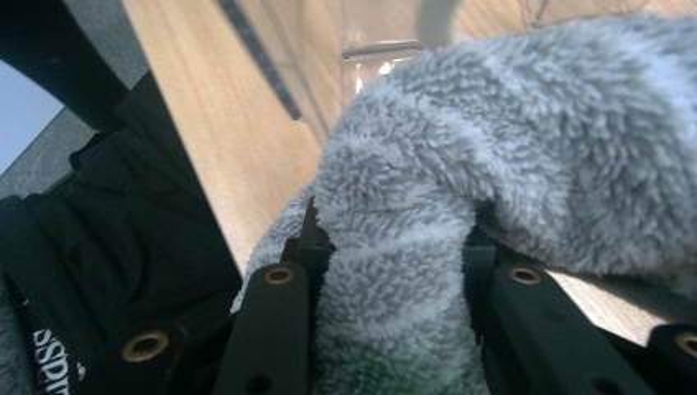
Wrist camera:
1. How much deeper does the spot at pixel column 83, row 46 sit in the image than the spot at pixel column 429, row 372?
0.274 m
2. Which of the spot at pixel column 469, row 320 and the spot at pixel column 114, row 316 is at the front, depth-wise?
the spot at pixel column 469, row 320
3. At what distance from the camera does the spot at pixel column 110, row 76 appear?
0.382 m
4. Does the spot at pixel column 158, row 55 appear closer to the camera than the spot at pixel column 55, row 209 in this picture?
yes
